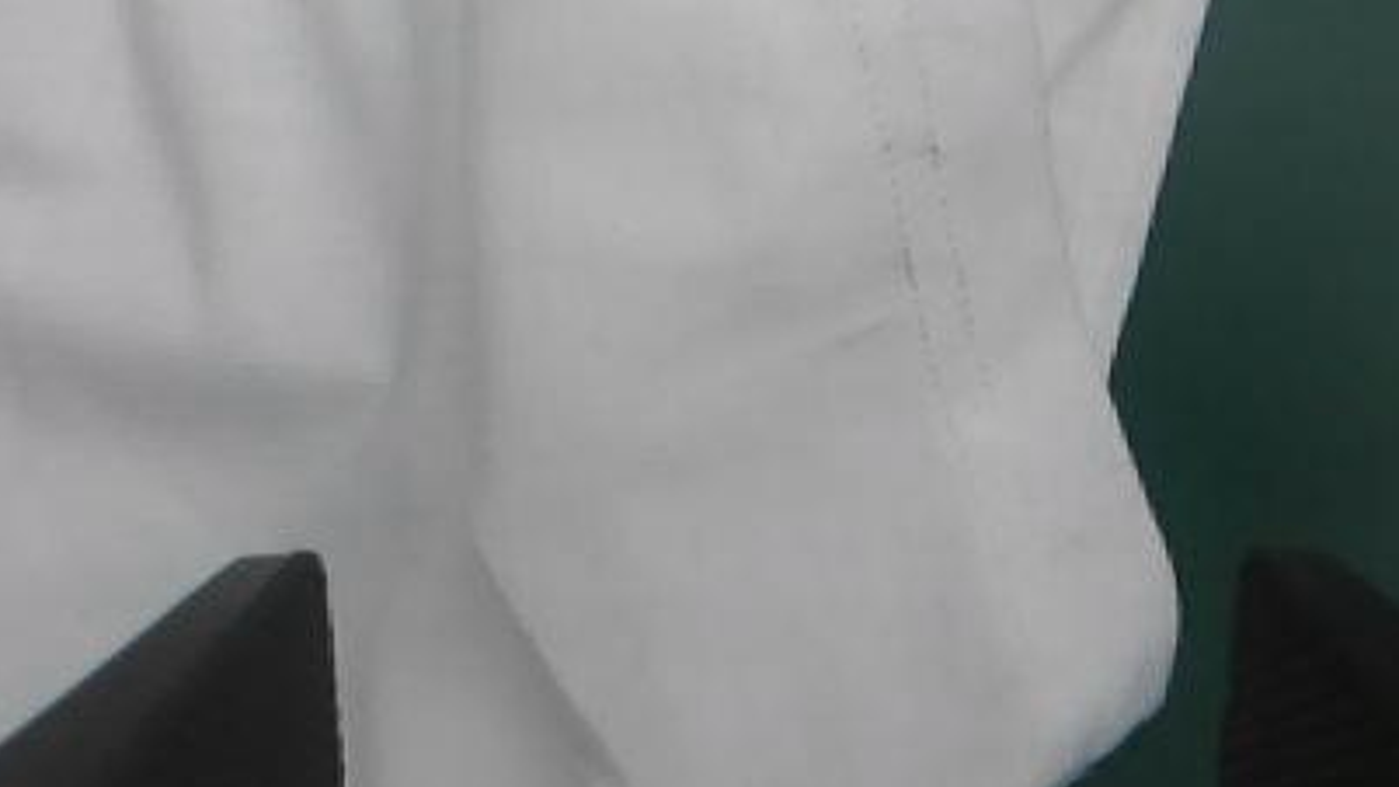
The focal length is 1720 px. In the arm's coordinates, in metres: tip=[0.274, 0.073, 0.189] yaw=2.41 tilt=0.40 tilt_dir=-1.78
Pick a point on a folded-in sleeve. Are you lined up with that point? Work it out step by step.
Folded-in sleeve: pixel (805, 165)
Spot straight below the gripper: (927, 451)
Offset right in the picture ≈ -0.017 m
Offset up in the picture ≈ 0.038 m
Picture right, in the arm's axes = (cos(yaw), sin(yaw)) = (cos(2.41), sin(2.41)) = (-0.744, 0.668)
Picture up, in the arm's axes = (-sin(yaw), cos(yaw)) = (-0.668, -0.744)
Move = offset right × picture right + offset up × picture up = -0.017 × (-0.744, 0.668) + 0.038 × (-0.668, -0.744) = (-0.013, -0.040) m
New position = tip + move = (0.274, 0.073) + (-0.013, -0.040) = (0.261, 0.033) m
Length of the move = √((-0.013)² + (-0.040)²) = 0.042 m
Lined up (within 0.02 m)? 0.042 ≥ 0.02, so no
